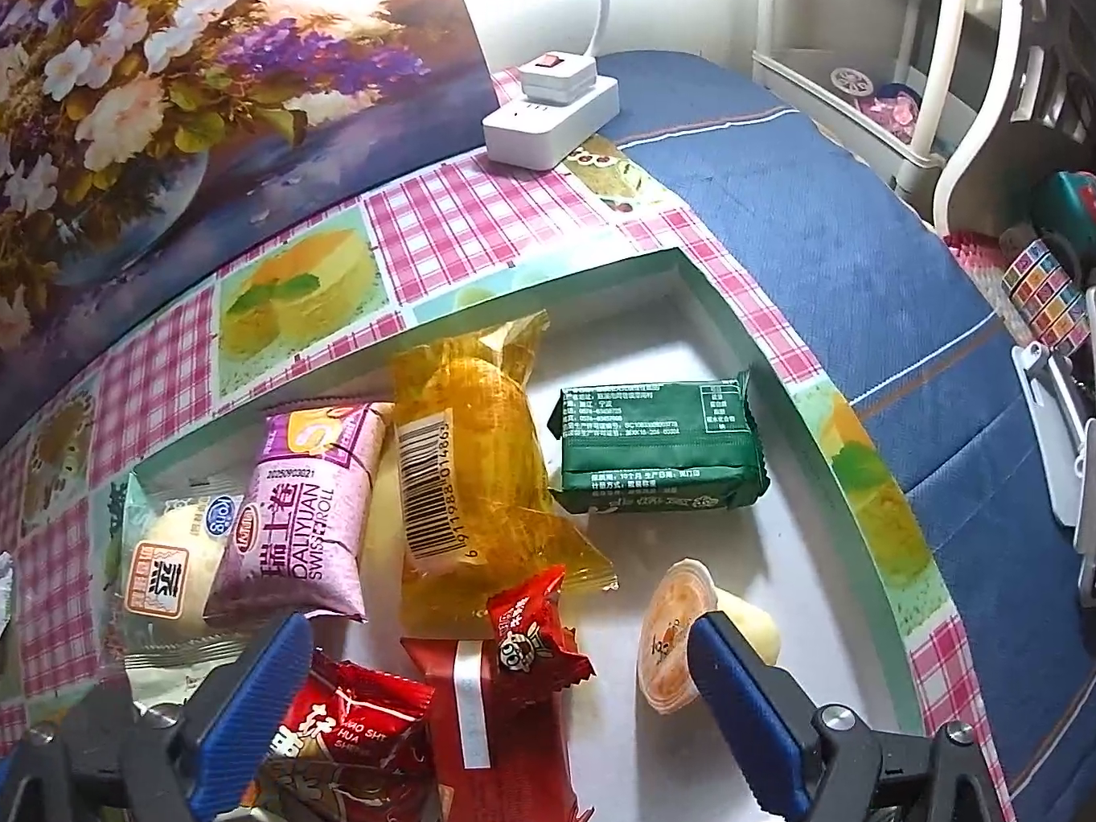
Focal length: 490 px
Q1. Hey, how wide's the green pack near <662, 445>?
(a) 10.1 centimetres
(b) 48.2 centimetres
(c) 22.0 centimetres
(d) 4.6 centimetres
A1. d

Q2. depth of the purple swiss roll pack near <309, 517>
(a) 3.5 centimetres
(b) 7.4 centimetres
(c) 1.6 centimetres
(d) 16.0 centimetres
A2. d

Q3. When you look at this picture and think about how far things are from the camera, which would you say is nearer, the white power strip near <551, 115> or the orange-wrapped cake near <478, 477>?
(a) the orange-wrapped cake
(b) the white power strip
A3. a

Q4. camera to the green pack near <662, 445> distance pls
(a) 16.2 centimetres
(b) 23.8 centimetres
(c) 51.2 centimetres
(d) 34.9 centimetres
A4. a

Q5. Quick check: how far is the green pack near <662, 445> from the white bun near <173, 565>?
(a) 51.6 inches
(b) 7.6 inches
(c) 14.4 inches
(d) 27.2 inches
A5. b

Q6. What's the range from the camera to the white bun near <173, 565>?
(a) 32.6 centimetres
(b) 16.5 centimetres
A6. b

